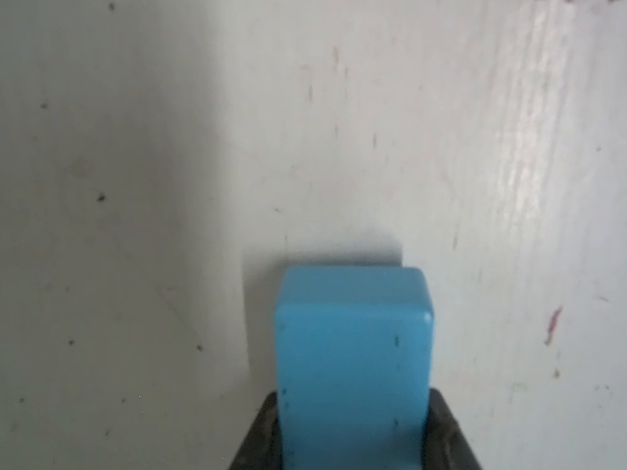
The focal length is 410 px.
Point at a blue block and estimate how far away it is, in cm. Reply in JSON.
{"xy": [352, 321], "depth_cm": 7.3}
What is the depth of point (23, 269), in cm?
8.9
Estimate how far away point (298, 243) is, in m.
0.089
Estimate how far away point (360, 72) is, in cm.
7.8
